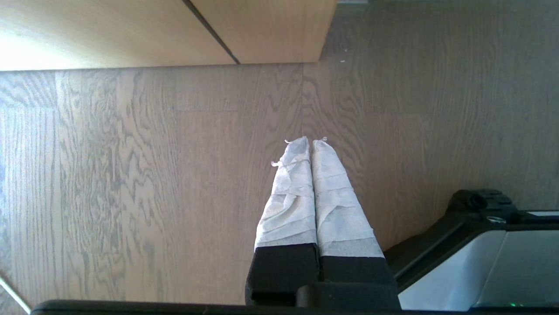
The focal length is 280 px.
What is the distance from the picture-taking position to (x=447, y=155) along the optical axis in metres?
0.576

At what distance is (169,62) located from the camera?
1.750ft

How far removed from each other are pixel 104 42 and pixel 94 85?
234 mm

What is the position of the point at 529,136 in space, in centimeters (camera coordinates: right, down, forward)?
(50.1, -4.8, 56.6)

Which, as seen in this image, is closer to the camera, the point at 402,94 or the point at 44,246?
the point at 402,94

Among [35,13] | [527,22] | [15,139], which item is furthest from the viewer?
[15,139]

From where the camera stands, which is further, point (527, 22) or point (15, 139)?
point (15, 139)

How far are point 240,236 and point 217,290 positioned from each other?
0.137 metres

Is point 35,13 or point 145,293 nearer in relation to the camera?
point 35,13

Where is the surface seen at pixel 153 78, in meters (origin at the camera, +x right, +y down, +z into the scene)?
(-0.263, -0.170, 0.585)

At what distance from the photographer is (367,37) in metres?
0.560

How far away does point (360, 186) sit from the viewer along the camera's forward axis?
23.24 inches

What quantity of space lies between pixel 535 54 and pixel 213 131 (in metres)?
0.653

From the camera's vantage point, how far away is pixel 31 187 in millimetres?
623

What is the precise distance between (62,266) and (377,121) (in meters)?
0.768

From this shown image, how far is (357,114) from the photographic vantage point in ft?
1.889

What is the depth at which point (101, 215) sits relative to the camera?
0.622 meters

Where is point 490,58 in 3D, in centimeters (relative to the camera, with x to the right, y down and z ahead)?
(41.3, -20.1, 55.5)

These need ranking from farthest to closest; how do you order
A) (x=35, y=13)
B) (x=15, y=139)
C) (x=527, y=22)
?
(x=15, y=139), (x=527, y=22), (x=35, y=13)

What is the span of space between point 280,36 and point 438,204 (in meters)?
0.461

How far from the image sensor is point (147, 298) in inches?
25.31

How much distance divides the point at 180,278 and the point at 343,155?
44.6 cm

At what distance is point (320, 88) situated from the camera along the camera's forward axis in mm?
574
